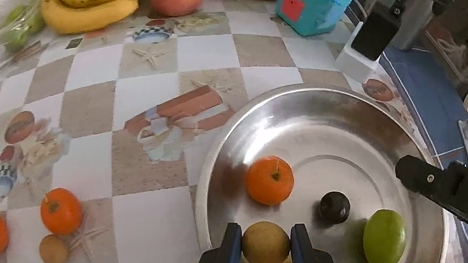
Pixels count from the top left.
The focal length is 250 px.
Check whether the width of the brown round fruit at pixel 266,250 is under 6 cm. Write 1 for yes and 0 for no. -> 1
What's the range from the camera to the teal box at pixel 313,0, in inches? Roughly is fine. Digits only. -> 10
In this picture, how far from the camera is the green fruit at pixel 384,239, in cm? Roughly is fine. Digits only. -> 17
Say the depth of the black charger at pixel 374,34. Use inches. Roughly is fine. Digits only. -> 9
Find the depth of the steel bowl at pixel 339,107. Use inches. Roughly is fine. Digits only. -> 9
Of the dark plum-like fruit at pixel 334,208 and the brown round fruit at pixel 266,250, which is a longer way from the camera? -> dark plum-like fruit
